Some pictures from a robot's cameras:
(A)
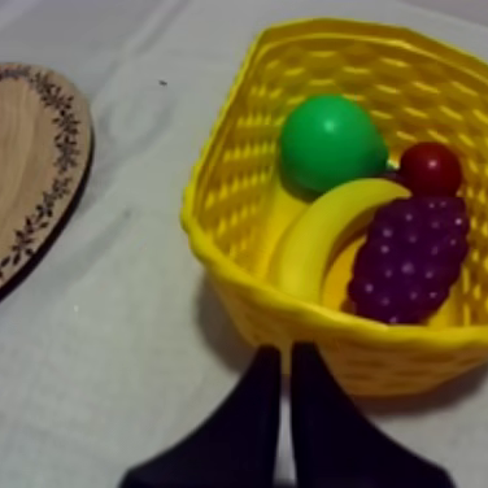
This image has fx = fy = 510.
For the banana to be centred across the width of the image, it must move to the left.
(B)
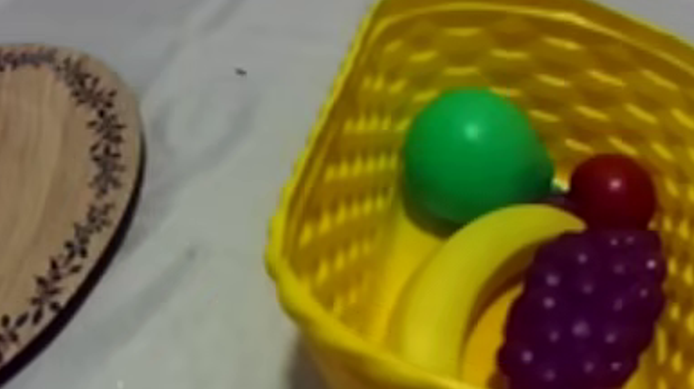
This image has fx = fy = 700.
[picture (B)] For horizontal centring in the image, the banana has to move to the left.
